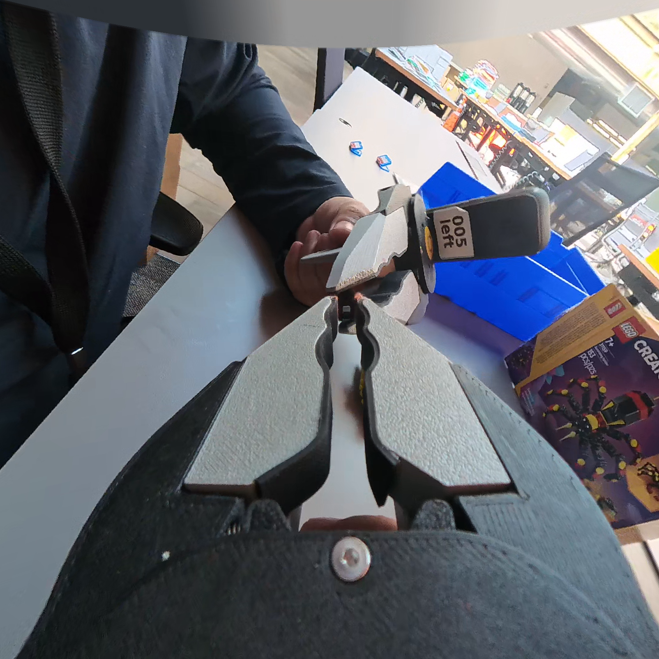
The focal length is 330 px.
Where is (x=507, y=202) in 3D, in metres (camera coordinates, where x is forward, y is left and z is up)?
(0.221, -0.123, 0.087)

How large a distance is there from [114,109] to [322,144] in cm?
47.9

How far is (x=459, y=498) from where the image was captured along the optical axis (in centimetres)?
6.1

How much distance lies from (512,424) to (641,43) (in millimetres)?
7535

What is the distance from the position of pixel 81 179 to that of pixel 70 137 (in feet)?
0.081

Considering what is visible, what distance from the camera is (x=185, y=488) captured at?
6.5cm

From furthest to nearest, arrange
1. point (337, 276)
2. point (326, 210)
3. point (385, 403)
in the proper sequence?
point (326, 210) > point (337, 276) > point (385, 403)

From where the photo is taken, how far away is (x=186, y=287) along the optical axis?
0.260 meters

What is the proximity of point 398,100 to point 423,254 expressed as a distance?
1561mm

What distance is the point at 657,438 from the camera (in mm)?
235

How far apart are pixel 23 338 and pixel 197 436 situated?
16.8 cm

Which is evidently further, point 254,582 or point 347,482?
point 347,482

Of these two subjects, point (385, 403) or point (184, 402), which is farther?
point (184, 402)

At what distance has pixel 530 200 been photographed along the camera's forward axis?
0.210 meters

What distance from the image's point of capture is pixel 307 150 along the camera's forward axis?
328 millimetres

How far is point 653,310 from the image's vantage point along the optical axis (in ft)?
5.822

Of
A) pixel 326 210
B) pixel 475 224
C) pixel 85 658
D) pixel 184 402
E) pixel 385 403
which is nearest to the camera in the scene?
pixel 85 658

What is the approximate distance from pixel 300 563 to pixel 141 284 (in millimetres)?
1124

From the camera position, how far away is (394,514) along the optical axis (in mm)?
213

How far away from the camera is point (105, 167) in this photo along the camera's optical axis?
0.651ft

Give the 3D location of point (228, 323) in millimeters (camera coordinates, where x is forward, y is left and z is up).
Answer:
(254, 75, 5)

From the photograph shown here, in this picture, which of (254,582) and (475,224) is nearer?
(254,582)

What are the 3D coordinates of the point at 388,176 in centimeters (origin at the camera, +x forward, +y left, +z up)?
(65.6, -11.9, 30.4)
